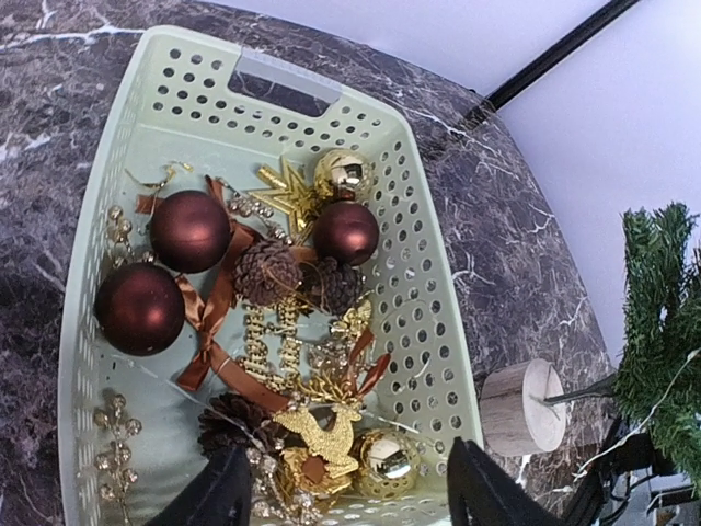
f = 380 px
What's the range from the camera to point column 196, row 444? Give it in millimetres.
182mm
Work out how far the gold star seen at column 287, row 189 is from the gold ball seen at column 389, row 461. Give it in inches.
8.2in
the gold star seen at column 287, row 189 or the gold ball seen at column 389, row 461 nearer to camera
the gold ball
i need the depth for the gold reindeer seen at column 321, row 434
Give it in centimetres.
20.4cm
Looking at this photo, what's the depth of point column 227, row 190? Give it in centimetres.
26.3cm
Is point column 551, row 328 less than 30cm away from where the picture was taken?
no
